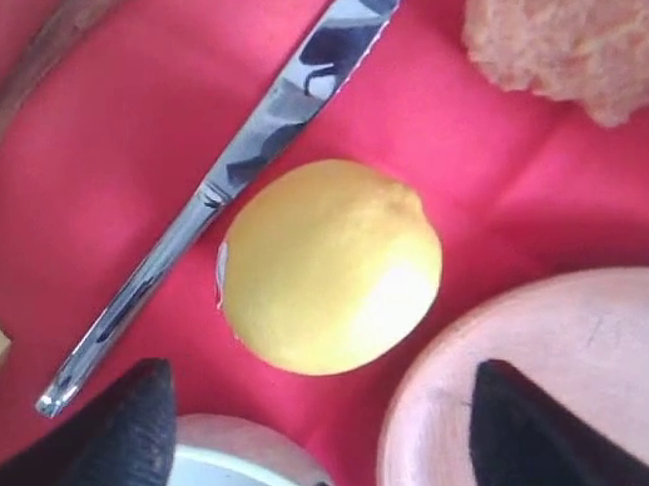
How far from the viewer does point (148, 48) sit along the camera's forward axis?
187mm

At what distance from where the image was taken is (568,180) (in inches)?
7.33

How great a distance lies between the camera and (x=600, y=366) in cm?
19.6

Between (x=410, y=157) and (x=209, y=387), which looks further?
(x=209, y=387)

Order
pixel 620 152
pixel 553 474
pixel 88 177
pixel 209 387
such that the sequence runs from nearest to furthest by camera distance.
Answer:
pixel 553 474 → pixel 620 152 → pixel 88 177 → pixel 209 387

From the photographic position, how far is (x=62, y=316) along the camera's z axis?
0.220 m

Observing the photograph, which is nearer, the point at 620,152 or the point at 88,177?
the point at 620,152

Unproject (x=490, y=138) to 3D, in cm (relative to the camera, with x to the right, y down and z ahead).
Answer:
(5.0, -3.1, 18.5)

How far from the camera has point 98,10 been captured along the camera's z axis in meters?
0.180

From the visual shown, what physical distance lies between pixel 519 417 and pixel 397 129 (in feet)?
0.362

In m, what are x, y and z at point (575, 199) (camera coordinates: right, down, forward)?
(0.076, -0.013, 0.188)

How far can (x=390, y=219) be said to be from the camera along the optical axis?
0.153 metres

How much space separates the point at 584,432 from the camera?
90mm

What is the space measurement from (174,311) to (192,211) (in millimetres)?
38

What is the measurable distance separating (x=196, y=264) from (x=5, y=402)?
0.313ft

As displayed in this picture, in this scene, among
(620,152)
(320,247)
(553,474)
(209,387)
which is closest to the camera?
(553,474)

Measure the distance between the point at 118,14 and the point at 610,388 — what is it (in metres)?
0.191

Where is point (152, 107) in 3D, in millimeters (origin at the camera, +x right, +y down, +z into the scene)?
(-54, -43, 193)

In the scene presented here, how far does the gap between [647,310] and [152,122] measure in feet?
0.528

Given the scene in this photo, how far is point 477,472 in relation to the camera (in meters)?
0.116

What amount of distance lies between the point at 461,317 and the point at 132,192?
0.371 feet

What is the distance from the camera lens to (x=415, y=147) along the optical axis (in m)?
0.189

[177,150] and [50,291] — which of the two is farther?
[50,291]
